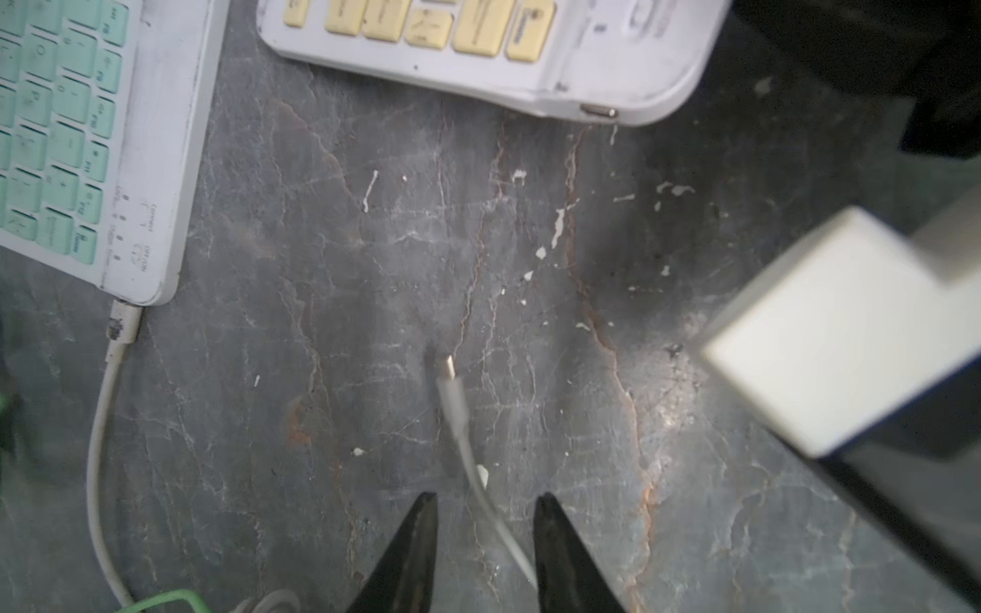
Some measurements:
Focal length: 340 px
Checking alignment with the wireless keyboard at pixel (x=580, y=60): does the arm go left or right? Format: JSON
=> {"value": "right"}
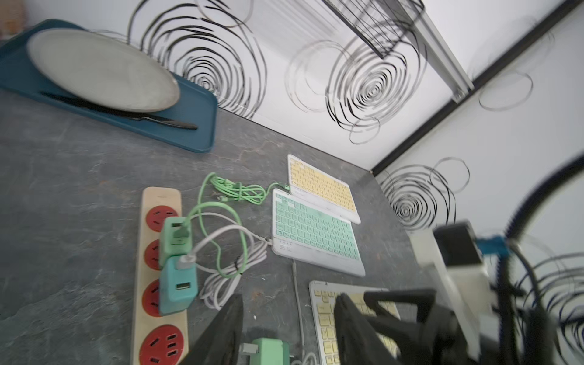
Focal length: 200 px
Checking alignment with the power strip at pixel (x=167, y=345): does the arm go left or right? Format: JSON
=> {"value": "left"}
